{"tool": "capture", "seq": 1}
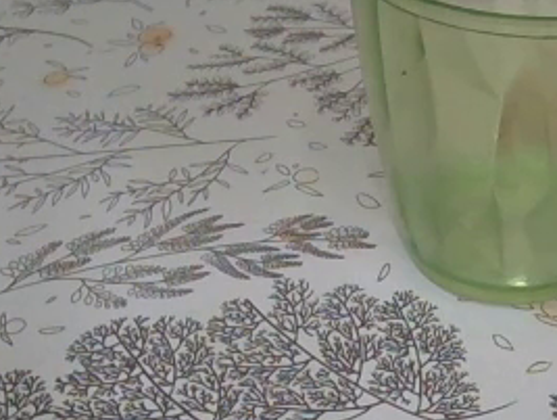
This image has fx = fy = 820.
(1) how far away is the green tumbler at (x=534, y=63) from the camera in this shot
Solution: around 15.8cm
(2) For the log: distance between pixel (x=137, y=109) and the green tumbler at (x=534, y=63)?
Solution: around 18.3cm
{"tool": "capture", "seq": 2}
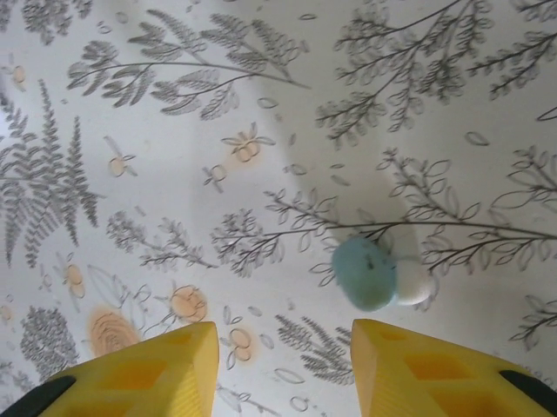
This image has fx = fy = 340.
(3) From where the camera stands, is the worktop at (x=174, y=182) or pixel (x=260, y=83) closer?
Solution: pixel (x=260, y=83)
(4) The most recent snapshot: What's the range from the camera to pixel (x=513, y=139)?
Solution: around 8.3cm
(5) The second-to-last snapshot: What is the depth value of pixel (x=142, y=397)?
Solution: around 21.1cm
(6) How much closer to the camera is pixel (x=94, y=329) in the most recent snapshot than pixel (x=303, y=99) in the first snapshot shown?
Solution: 13.4cm
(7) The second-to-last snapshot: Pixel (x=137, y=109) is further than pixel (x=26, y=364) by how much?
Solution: around 8.7cm
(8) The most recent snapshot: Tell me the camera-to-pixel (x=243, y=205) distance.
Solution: around 12.0cm
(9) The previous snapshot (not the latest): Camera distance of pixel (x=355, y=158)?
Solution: around 27.6cm
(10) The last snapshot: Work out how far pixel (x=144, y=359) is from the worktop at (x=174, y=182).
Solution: around 7.5cm
